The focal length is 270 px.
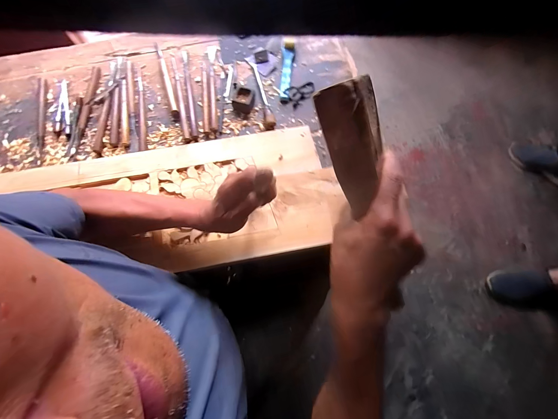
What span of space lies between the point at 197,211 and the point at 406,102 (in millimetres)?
1143

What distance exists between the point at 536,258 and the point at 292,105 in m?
1.13

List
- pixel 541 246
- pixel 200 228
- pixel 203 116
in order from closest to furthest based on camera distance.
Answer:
1. pixel 200 228
2. pixel 203 116
3. pixel 541 246

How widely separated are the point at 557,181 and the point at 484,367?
775mm

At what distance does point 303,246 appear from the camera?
1.624 ft

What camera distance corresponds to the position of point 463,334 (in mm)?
954

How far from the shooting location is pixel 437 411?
0.85 m

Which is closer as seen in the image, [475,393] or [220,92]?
[220,92]

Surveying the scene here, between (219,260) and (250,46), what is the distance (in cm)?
55.6

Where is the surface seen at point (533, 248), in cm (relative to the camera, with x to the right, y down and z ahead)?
(99.6, 15.4, 104.3)

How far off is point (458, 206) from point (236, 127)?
99.0cm

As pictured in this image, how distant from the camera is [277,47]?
674 millimetres

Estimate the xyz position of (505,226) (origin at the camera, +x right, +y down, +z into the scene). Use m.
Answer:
(0.886, 0.068, 1.041)

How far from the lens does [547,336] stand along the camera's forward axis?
0.94 meters

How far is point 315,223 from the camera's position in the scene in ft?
1.67

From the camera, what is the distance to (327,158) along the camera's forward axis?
61.1 centimetres

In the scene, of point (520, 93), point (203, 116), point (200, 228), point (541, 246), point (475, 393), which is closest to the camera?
point (200, 228)

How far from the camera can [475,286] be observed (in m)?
0.98

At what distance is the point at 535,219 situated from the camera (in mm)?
1071

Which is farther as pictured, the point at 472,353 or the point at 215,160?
the point at 472,353

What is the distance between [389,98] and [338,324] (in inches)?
46.06

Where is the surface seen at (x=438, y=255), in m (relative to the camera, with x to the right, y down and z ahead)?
(0.601, 0.173, 1.001)

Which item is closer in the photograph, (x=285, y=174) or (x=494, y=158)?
(x=285, y=174)
